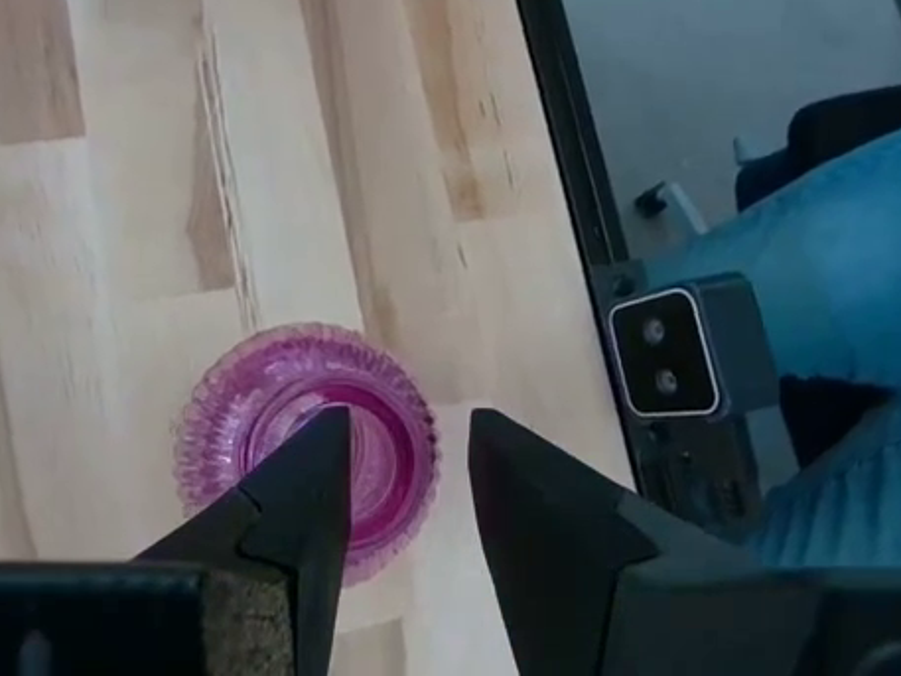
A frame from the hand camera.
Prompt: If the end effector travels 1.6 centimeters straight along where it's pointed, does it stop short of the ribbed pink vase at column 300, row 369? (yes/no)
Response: Yes

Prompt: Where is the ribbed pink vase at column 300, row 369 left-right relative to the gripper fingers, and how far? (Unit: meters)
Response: Left 0.023 meters

